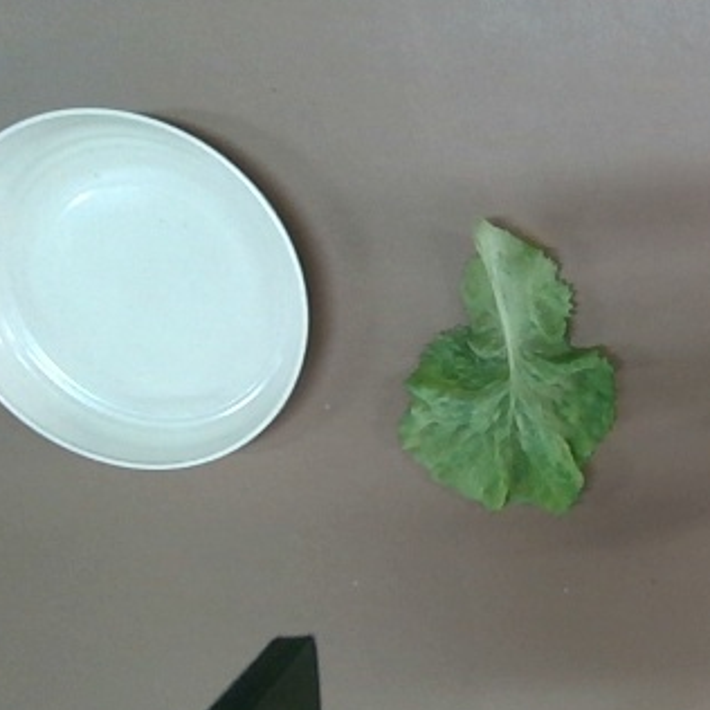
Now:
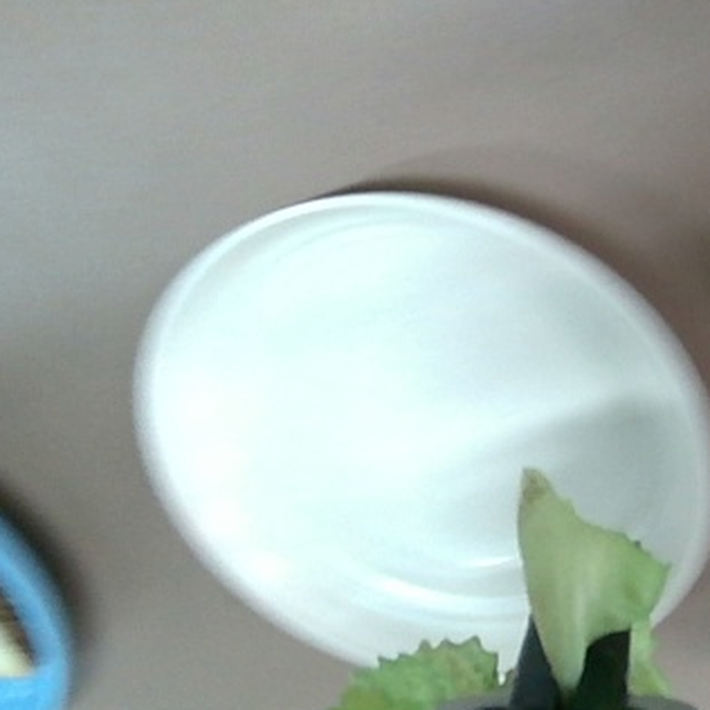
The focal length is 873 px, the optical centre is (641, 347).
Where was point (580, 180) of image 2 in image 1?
[276, 154]
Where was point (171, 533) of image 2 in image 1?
out of view
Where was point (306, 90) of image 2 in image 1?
[127, 55]
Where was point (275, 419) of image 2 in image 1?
[36, 249]
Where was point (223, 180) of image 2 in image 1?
[55, 90]
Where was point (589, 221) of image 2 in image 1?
[276, 179]
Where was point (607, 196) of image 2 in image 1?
[289, 168]
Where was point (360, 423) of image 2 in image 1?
[95, 268]
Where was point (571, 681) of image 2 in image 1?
on the gripper
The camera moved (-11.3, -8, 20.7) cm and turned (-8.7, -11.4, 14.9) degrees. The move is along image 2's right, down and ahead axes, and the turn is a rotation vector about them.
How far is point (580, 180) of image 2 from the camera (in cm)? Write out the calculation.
In image 1: (276, 154)
Lens distortion: small
With the camera's turn undone = (276, 154) rotated by (8.7, 11.4, -14.9) degrees = (404, 106)
Parallax in x = 404 - 580 = -176 px
Pixels from centre = 404 - 641 = -237 px
Depth = (focal length × move right - pixels from centre × move ahead) / parallax = (873 × (-11.3) - (-237) × 20.7) / (-176) = (-9864.9 - (-4905.9)) / (-176) = -4959 / (-176) = 28.2 cm
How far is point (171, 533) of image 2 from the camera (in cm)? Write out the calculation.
In image 1: out of view, so can't triangulate
Depth by eye ≈ 36.0 cm
